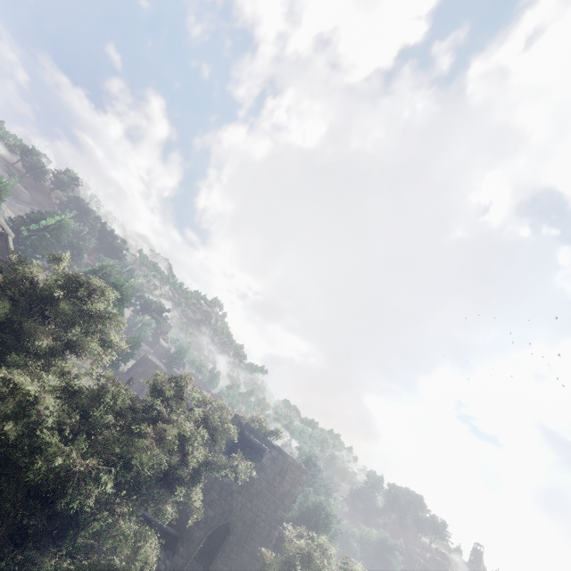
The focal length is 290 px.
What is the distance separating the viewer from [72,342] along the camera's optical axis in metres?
16.2

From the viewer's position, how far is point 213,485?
21109 millimetres

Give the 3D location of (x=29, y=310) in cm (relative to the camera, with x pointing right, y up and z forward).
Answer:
(-1371, -132, 1531)

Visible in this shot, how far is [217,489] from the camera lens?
67.1 feet

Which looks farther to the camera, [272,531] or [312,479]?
[312,479]

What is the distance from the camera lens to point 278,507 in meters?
21.8

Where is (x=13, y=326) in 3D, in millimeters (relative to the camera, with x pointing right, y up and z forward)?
(-12058, -1841, 12672)

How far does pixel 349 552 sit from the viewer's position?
7175cm

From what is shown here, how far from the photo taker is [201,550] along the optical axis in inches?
935

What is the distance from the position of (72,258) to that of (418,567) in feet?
372

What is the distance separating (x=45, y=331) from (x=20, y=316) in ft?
5.24

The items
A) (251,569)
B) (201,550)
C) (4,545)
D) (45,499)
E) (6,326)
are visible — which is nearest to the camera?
(4,545)

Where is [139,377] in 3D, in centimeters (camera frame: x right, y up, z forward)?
(-2520, -1595, 4931)

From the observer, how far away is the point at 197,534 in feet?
62.5

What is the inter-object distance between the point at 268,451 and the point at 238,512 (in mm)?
4338

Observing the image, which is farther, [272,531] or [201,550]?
[201,550]

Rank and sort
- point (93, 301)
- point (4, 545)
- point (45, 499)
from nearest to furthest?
1. point (4, 545)
2. point (45, 499)
3. point (93, 301)

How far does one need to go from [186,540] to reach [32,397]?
56.4ft

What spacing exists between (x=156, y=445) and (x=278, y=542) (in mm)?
19562

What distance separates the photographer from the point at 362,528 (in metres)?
75.6

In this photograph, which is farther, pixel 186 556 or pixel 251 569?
pixel 251 569

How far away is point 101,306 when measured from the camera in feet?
51.9

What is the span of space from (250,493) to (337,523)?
1599 centimetres
